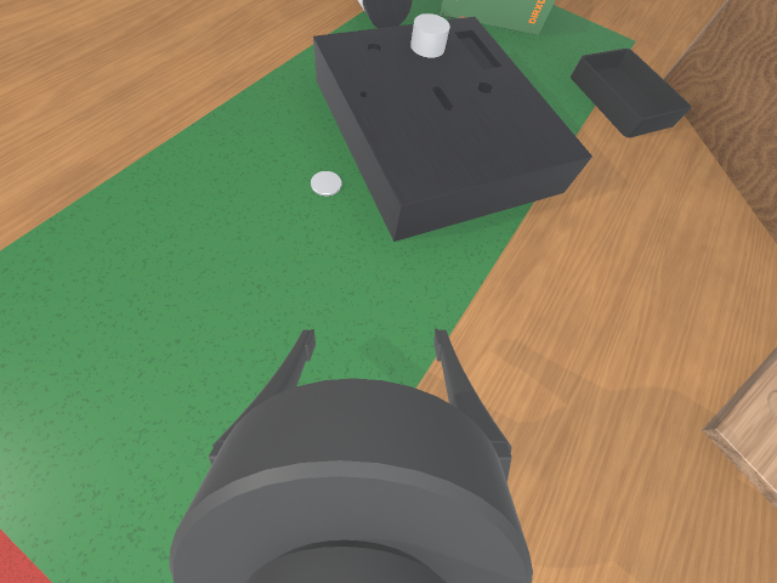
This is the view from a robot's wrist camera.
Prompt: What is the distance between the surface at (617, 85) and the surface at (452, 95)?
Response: roughly 20.4 cm

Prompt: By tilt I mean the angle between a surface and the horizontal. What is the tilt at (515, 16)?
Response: roughly 82°

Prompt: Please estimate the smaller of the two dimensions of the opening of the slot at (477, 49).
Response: roughly 1.7 cm

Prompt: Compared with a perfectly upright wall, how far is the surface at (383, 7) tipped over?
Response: roughly 0°

